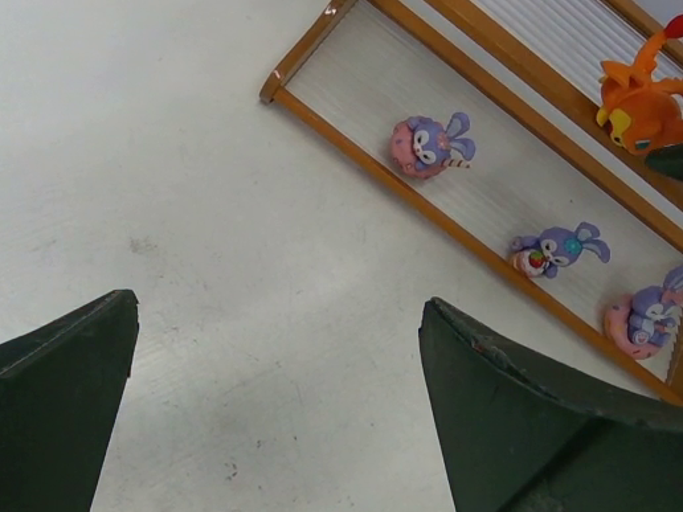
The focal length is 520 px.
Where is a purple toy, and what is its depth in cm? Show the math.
Position in the image: (539, 254)
Endpoints: (553, 228), (563, 266)
Apparent span = √((563 - 553)² + (266 - 228)²) = 39 px
Actual span ≈ 3.5 cm
Depth = focal length × actual span / apparent span = 520 × 3.5 / 39 = 46.7 cm
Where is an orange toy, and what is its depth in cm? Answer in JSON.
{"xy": [642, 111], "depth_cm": 32.1}
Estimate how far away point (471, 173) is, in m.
0.504
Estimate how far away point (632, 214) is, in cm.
55.2
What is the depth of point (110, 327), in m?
0.129
